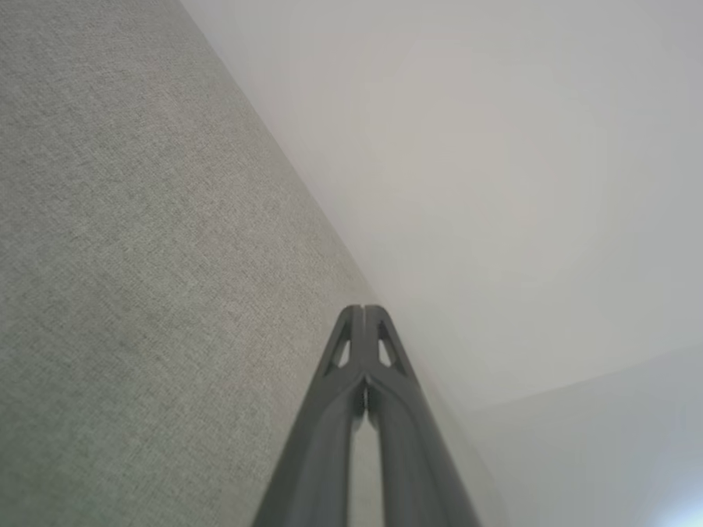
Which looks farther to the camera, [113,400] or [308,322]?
[308,322]

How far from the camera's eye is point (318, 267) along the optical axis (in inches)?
13.78

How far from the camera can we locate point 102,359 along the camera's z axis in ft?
0.520

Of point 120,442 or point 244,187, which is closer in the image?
point 120,442

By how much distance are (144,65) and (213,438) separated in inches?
9.59

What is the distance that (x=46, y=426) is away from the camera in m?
0.136

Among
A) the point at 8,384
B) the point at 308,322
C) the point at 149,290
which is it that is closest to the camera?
the point at 8,384

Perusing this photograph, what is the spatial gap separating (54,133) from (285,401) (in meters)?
0.186

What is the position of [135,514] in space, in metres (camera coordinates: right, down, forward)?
(-0.084, 0.098, 0.150)

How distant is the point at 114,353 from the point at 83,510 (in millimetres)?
57

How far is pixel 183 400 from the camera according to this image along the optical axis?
18.2 centimetres

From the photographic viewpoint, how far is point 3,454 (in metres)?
0.124

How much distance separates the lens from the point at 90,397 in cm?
15.0

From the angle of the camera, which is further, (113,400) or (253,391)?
(253,391)

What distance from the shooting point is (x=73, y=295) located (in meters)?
0.157

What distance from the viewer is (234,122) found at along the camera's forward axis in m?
0.333

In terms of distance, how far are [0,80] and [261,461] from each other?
0.723 ft

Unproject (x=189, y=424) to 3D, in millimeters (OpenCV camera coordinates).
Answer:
(-75, 75, 180)

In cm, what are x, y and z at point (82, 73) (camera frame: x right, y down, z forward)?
(-14.8, -10.4, 20.5)

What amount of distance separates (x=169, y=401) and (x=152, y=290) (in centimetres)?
5.3

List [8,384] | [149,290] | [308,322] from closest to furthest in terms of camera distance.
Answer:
[8,384] < [149,290] < [308,322]

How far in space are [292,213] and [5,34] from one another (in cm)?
21.7

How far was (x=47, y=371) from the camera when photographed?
0.141 m
